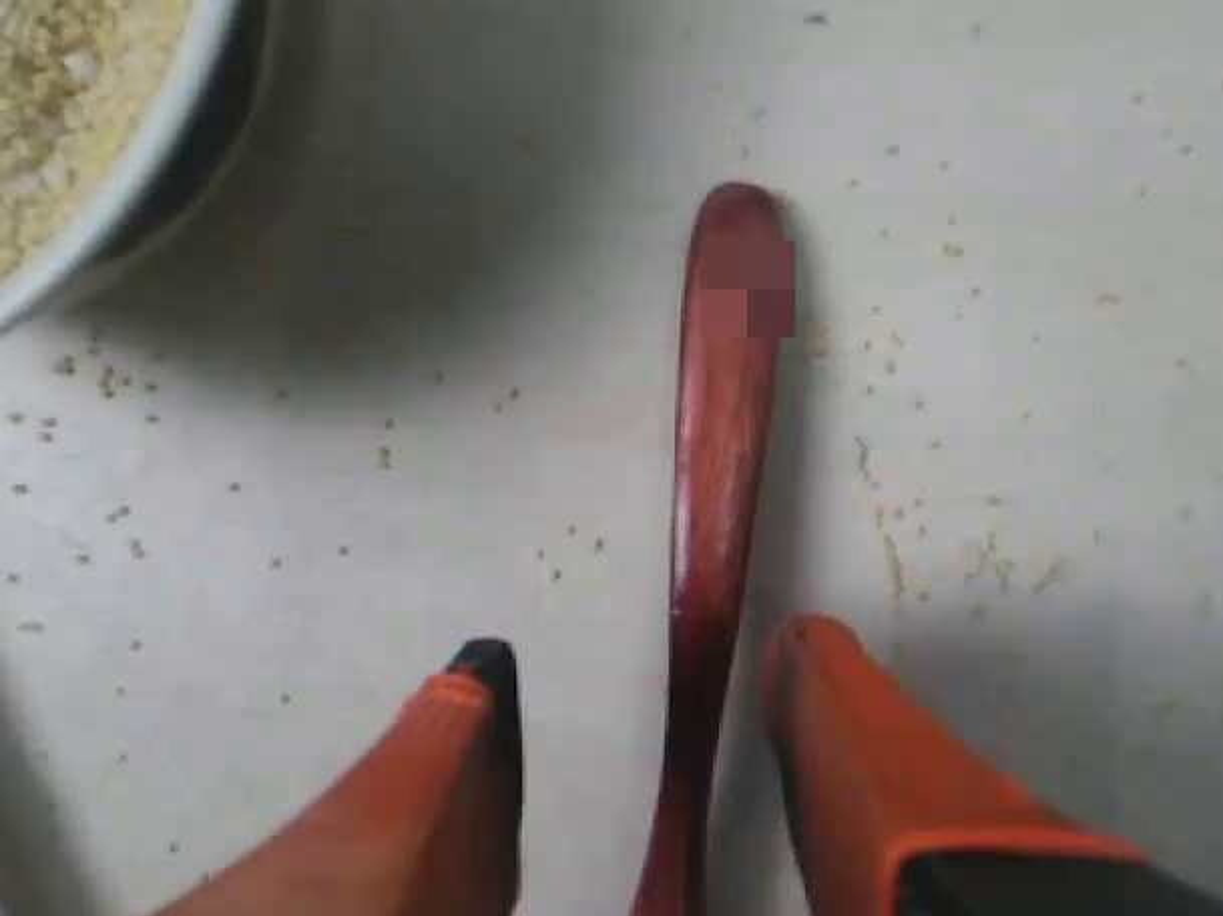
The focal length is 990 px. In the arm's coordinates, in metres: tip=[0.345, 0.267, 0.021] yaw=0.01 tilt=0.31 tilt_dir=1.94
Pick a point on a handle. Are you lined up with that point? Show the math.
Handle: at (738, 300)
Spot straight below the gripper: (665, 668)
Error right in the picture ≈ 0.009 m
Error up in the picture ≈ 0.052 m
Picture right, in the arm's axes = (cos(yaw), sin(yaw)) = (cos(0.01), sin(0.01)) = (1.000, 0.010)
Picture up, in the arm's axes = (-sin(yaw), cos(yaw)) = (-0.010, 1.000)
Move = error right * picture right + error up * picture up = 0.009 * (1.000, 0.010) + 0.052 * (-0.010, 1.000) = (0.008, 0.052) m
Goal = tip + move = (0.345, 0.267) + (0.008, 0.052) = (0.353, 0.319) m
Distance to move = sqrt(0.008^2 + 0.052^2) = 0.053 m
Lined up (within 0.02 m)? 0.053 >= 0.02, so no
